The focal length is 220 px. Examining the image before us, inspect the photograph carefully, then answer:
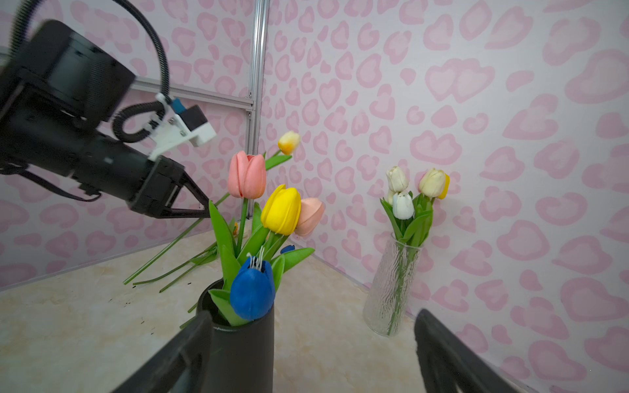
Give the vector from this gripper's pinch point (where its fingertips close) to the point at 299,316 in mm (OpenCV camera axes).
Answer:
(-26, 190, 379)

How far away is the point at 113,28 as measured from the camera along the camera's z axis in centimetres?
48.4

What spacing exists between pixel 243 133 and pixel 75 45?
24.05 inches

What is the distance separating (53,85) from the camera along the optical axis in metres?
0.199

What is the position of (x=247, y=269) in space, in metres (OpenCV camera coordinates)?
(-0.046, 0.047, 0.153)

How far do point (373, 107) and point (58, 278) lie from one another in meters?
0.782

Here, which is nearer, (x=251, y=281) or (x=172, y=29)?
(x=251, y=281)

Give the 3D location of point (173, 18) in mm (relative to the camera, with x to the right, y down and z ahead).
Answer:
(-354, -426, 559)

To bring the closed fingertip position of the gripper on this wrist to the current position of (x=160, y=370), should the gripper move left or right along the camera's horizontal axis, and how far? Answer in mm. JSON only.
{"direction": "left", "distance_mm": 43}

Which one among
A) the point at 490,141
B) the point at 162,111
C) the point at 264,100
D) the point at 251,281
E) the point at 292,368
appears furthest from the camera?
the point at 264,100

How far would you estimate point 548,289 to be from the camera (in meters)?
0.400

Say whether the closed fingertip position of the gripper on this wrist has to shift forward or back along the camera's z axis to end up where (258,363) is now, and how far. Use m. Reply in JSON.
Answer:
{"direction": "forward", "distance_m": 0.114}

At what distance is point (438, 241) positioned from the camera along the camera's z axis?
50.1cm

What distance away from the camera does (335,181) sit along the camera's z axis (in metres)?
0.647

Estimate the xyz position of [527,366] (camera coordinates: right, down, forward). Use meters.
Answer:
(0.424, 0.311, 0.432)

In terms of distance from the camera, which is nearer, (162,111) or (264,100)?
(162,111)

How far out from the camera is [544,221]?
0.392 meters

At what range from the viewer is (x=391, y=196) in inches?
17.01

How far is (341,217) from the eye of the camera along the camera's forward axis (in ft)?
2.135

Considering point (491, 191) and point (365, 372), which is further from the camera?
point (491, 191)

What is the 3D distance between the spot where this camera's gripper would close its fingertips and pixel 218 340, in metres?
0.135

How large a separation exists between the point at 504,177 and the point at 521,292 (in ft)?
0.692

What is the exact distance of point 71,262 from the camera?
1.788 feet

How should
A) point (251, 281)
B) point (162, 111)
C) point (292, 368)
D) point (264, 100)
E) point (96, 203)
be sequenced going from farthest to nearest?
1. point (264, 100)
2. point (96, 203)
3. point (292, 368)
4. point (162, 111)
5. point (251, 281)

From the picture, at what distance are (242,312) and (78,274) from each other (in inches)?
22.24

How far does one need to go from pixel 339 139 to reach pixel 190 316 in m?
0.524
